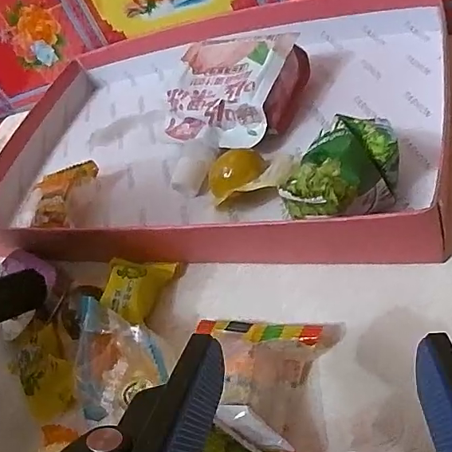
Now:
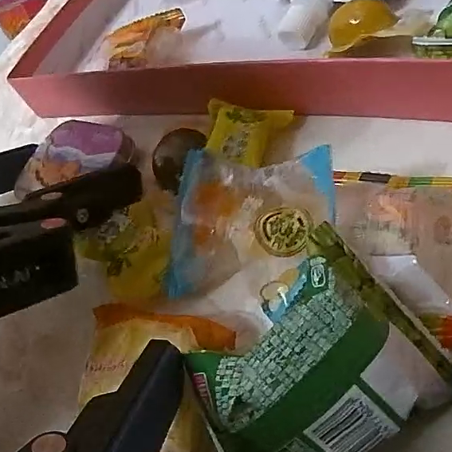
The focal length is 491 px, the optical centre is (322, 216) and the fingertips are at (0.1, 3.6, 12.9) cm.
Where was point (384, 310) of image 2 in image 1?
[225, 447]
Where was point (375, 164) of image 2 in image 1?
[242, 311]
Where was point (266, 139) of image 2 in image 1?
[154, 289]
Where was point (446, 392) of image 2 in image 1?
out of view
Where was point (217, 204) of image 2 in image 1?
[106, 349]
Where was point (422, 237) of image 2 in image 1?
[264, 386]
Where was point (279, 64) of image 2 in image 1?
[158, 230]
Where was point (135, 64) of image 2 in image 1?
[55, 220]
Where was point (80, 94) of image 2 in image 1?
[16, 242]
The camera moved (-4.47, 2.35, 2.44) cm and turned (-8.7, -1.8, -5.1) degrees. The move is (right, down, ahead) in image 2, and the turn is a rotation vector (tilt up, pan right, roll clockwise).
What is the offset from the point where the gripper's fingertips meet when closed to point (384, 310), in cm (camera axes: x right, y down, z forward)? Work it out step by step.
In image 1: (225, 447)
Lens distortion: too large to triangulate
Depth ≈ 11.5 cm
Right of the camera = (x - centre x) * depth / focal length = (384 - 322) * 11.5 / 491 = 1.5 cm
Down from the camera = (y - centre y) * depth / focal length = (310 - 216) * 11.5 / 491 = 2.2 cm
From the fingertips = (right, down, depth) - fingertips = (1.5, 2.2, 11.5) - (0.1, 3.6, 12.9) = (1.4, -1.4, -1.4) cm
Between the fingers? maybe
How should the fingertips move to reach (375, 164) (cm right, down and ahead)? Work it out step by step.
In image 1: (242, 311)
Lens distortion: small
Without the rotation = (242, 311) rotated by (8.7, 1.8, 5.1) degrees = (254, 229)
Parallax in x = 254 - 375 = -121 px
Pixels from centre = 254 - 322 = -68 px
Depth = (focal length * move right - pixels from centre * move ahead) / parallax = (491 * (-4.47) - (-68) * 2.44) / (-121) = (-2194.77 - (-165.92)) / (-121) = -2028.85 / (-121) = 16.8 cm
Right of the camera = (x - centre x) * depth / focal length = (375 - 322) * 16.8 / 491 = 1.8 cm
Down from the camera = (y - centre y) * depth / focal length = (164 - 216) * 16.8 / 491 = -1.8 cm
From the fingertips = (right, down, depth) - fingertips = (1.8, -1.8, 16.8) - (0.1, 3.6, 12.9) = (1.7, -5.4, 3.9) cm
Between the fingers? no
